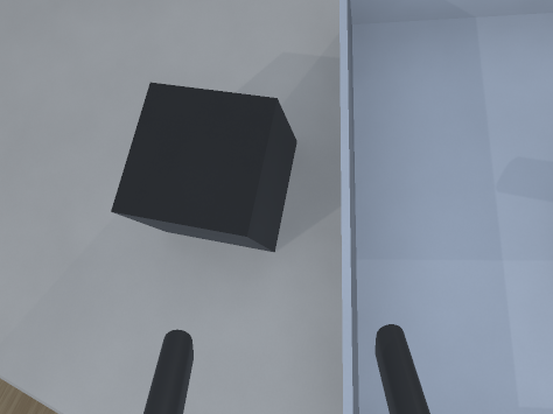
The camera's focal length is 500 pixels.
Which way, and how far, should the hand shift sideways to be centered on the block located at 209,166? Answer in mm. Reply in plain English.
The lateral offset of the block located at 209,166 from the gripper fingertips is 28 mm to the left.

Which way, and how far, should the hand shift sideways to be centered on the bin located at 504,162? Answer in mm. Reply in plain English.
The lateral offset of the bin located at 504,162 from the gripper fingertips is 106 mm to the right.

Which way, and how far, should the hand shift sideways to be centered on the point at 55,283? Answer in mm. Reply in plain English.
The lateral offset of the point at 55,283 from the gripper fingertips is 114 mm to the left.

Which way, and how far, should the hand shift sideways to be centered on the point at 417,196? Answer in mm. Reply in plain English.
The lateral offset of the point at 417,196 from the gripper fingertips is 65 mm to the right.

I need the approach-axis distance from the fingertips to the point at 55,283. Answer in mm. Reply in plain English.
The point at 55,283 lies ahead of the gripper tips, along the gripper axis, by 115 mm.

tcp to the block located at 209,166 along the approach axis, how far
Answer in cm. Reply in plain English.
Moving straight along its axis, the tool tip reaches the level of the block located at 209,166 after 8.6 cm.

